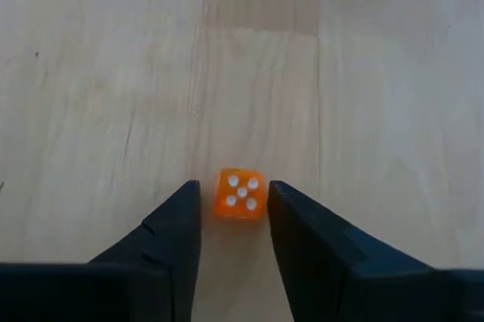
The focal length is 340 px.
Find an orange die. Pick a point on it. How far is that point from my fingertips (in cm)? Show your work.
Where the fingertips would meet: at (231, 196), depth: about 11.0 cm
Orange die: at (242, 187), depth: about 10.7 cm
Forward = object depth - fingertip depth = 10.7 - 11.0 = -0.3 cm
Right of the fingertips: about 0.3 cm
Down from the fingertips: about -0.3 cm
Distance = sqrt(forward^2 + right^2 + down^2) = sqrt((-0.3)^2 + 0.3^2 + (-0.3)^2) = 0.5 cm
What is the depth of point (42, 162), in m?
0.11
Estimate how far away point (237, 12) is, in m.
0.13
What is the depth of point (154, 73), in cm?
12.2
